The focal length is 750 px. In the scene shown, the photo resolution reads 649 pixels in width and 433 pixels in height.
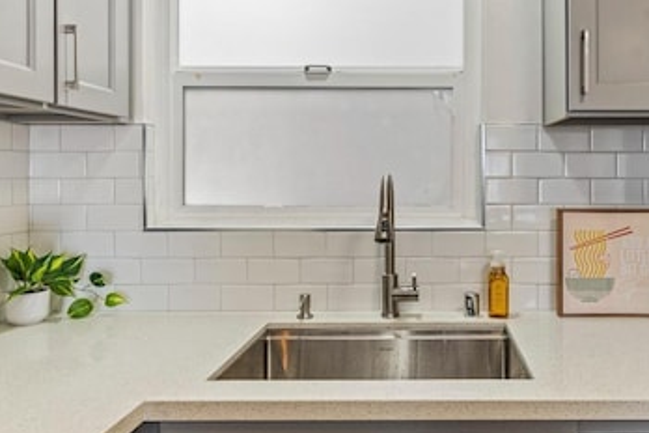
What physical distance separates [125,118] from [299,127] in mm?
480

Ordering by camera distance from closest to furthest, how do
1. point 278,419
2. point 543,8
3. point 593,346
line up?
point 278,419 → point 593,346 → point 543,8

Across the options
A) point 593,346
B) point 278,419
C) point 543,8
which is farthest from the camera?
point 543,8

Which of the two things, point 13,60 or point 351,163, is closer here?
point 13,60

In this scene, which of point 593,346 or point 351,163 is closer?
point 593,346

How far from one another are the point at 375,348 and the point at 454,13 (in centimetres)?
101

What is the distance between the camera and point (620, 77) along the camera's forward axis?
65.4 inches

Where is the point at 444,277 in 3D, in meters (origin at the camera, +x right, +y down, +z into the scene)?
(0.35, 0.17, 2.14)

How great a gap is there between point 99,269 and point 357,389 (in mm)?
1084

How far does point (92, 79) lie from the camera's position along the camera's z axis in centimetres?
191

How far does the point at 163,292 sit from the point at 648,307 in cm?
138

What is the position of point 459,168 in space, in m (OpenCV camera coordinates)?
(0.40, -0.14, 2.19)

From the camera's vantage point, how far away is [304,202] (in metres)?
2.26

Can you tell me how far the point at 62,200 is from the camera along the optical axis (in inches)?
89.7

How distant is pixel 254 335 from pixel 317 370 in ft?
0.73

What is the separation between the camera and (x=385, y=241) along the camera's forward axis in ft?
6.55

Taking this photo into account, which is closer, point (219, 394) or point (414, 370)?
point (219, 394)

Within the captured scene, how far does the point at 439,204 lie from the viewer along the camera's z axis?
2208mm

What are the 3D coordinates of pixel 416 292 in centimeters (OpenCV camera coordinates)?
(26, 21, 206)

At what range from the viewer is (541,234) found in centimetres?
209

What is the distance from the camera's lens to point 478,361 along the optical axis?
2004 millimetres

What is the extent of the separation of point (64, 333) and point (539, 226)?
129 cm

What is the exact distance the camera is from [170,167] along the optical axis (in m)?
2.30
